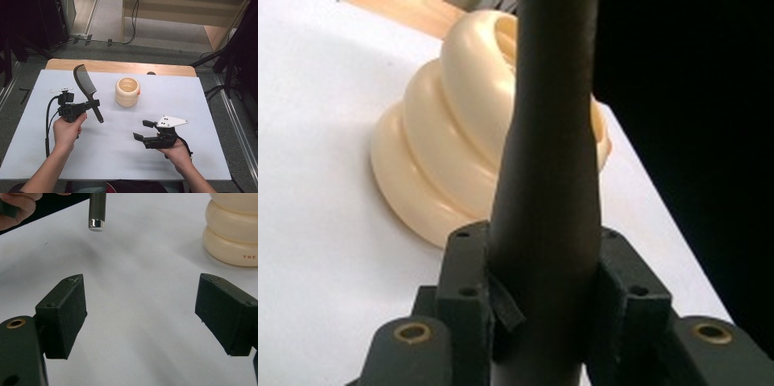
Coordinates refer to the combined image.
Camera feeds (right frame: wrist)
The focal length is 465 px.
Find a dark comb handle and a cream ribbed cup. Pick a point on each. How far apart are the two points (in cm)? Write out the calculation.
Dark comb handle: at (542, 201), depth ≈ 8.2 cm
Cream ribbed cup: at (429, 146), depth ≈ 21.9 cm
Gap across the image ≈ 5.6 cm
Depth gap = 21.9 − 8.2 = 13.7 cm
Straight-line distance = √(gap across the image² + depth gap²) = √(5.6² + 13.7²) = 14.8 cm
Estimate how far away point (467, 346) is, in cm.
8.0
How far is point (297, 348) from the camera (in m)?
0.183
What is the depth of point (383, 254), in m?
0.236
